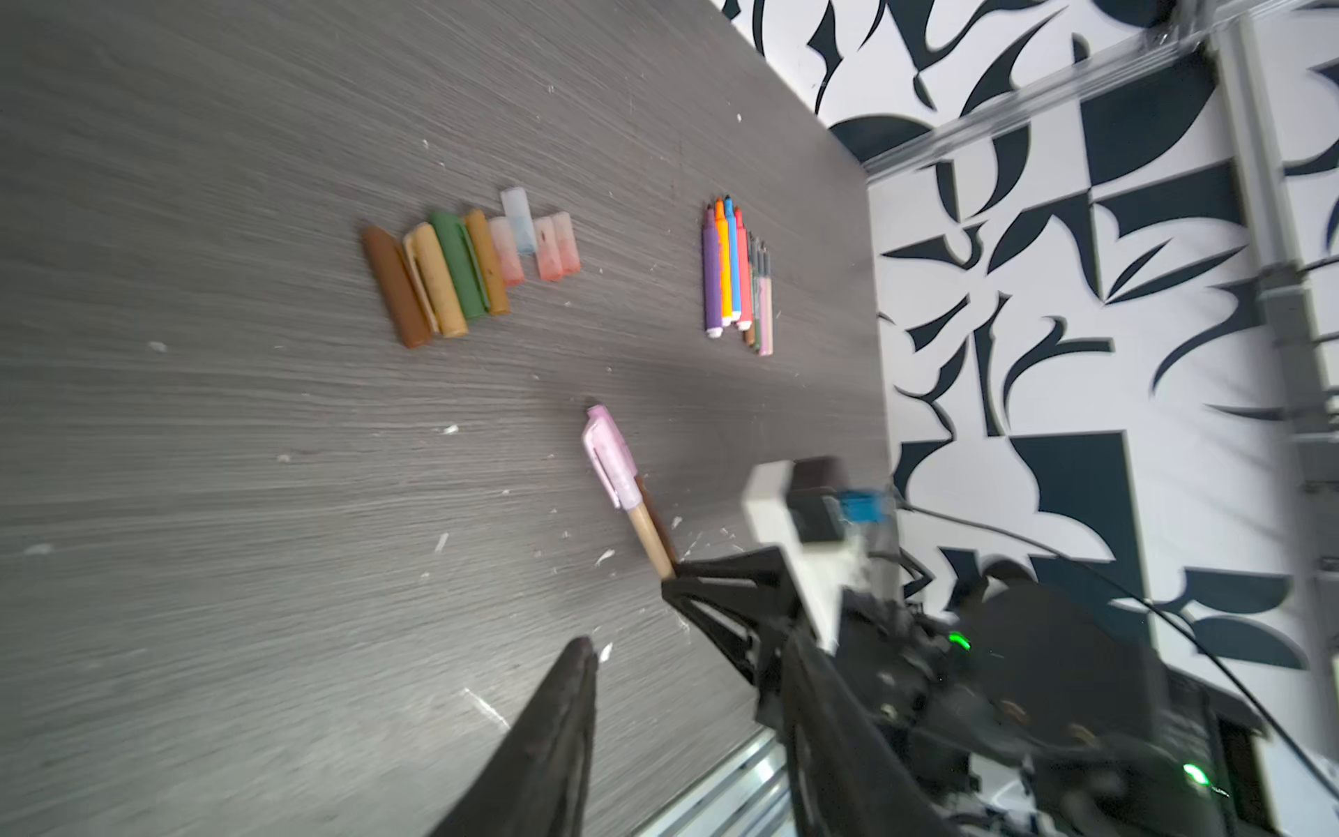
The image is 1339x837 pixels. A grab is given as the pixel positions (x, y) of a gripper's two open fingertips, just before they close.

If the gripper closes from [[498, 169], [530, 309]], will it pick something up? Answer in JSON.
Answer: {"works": true}

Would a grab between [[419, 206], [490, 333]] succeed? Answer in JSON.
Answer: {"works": true}

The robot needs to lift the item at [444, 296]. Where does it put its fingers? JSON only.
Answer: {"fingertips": [[427, 202], [516, 315]]}

